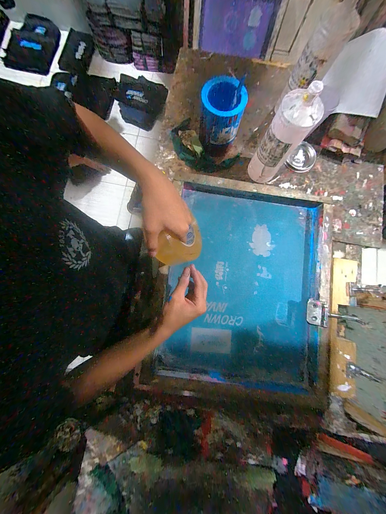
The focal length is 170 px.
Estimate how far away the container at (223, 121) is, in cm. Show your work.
Edge pixels: (223, 75), (220, 157)
Physical size ≈ 22.1 cm
Apparent size = sqrt((223 - 220)^2 + (157 - 75)^2) = 82 px
Distance = focal length * physical size / apparent size = 170 * 22.1 / 82 = 45.8 cm
